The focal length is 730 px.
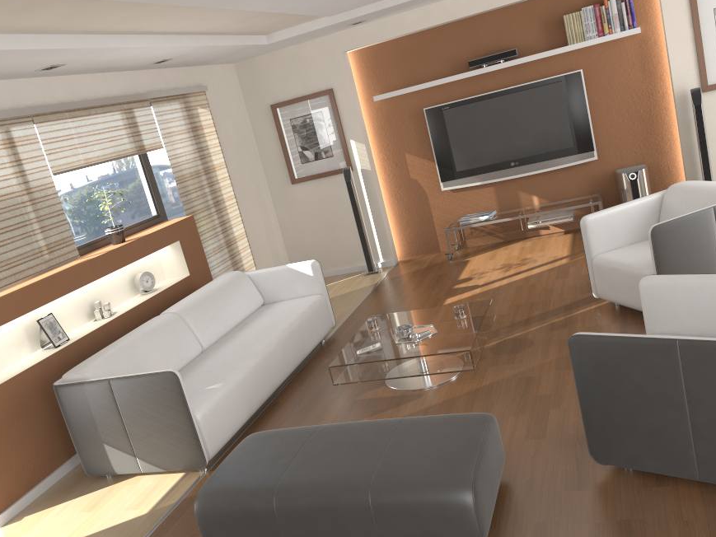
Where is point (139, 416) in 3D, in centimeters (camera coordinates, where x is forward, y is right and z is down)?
(413, -124, 84)

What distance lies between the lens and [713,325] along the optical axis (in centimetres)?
336

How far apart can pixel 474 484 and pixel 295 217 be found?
573cm

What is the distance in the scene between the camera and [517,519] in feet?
9.91

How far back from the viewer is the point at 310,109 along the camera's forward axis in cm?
780

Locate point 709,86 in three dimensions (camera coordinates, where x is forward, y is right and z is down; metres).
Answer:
(6.59, 3.15, -1.63)

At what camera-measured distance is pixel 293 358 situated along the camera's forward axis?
5.28m

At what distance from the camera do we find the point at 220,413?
429 cm

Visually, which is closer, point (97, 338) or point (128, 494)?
point (128, 494)

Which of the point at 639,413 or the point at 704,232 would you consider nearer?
the point at 639,413

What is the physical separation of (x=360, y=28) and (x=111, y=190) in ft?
10.5

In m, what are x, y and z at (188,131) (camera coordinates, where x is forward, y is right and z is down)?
(6.83, -1.59, -1.28)

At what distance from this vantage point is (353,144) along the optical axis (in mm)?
7776

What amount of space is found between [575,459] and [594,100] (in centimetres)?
476

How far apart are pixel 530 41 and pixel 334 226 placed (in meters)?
2.78

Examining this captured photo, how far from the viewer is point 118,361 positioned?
4489 millimetres

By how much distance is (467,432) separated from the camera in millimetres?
3123

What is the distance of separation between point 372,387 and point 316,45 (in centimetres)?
421

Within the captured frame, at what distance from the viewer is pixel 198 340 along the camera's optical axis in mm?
5235

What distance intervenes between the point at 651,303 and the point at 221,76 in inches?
214

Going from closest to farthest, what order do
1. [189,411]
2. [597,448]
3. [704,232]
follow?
[597,448] → [189,411] → [704,232]

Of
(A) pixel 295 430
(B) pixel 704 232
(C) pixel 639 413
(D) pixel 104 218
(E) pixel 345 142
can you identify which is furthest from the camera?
(E) pixel 345 142

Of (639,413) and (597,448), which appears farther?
(597,448)
